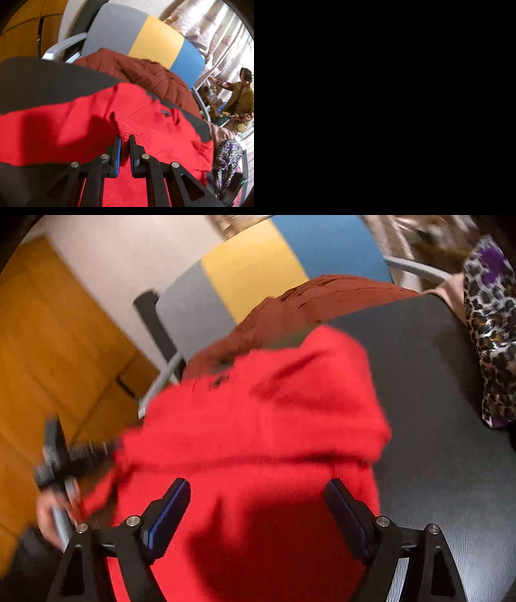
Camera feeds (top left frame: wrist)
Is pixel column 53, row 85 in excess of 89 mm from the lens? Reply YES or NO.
YES
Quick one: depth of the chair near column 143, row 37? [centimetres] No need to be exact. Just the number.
59
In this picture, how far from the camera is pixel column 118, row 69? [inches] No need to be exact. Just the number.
19
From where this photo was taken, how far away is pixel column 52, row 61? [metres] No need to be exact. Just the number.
0.24
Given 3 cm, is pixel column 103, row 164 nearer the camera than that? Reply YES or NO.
NO
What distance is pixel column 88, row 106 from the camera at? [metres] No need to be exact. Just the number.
0.19
